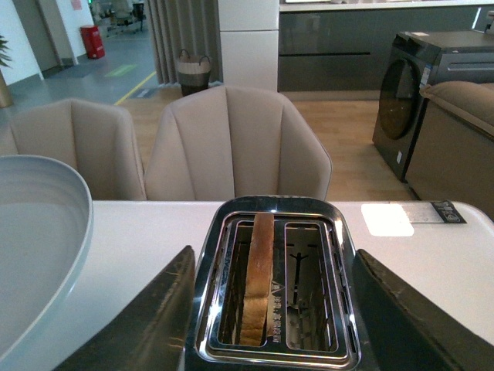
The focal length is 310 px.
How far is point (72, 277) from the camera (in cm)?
17.1
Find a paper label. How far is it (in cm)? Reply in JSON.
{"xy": [448, 211], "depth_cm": 65.7}
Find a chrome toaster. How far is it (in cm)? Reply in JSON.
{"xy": [278, 205], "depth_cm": 36.2}
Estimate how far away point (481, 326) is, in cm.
44.2
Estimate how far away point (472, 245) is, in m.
0.58
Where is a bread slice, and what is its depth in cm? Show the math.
Position in the image: (258, 271)
Endpoints: (246, 278), (271, 281)
Span in pixels = √((271 − 246)² + (281 − 278)²) = 25 px
Actual span ≈ 1.9 cm
Distance from the camera = focal length × actual span ÷ span in pixels = 310 × 1.9 ÷ 25 = 23.6 cm
